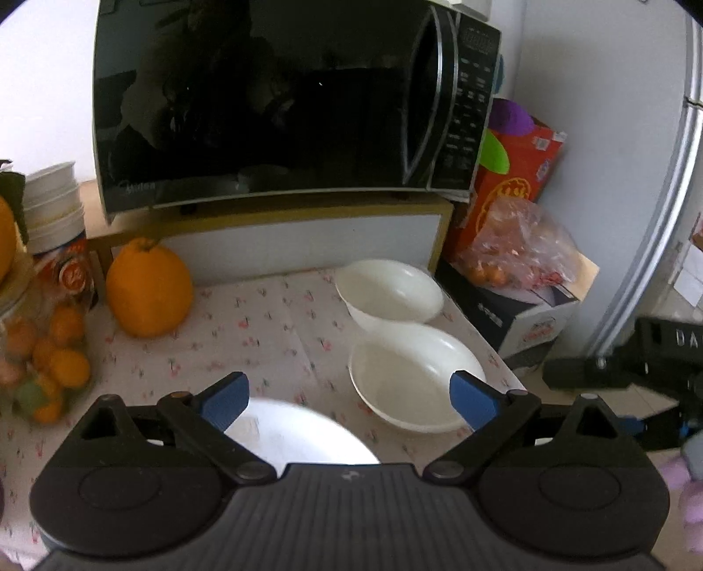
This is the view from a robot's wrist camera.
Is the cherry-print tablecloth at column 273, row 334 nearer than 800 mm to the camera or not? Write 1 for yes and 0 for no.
1
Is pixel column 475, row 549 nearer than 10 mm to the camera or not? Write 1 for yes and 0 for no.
0
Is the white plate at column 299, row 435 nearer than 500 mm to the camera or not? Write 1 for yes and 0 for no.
1
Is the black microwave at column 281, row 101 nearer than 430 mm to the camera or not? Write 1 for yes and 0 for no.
1
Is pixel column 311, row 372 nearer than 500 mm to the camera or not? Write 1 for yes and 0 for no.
1
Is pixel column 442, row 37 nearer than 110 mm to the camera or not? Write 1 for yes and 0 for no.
0
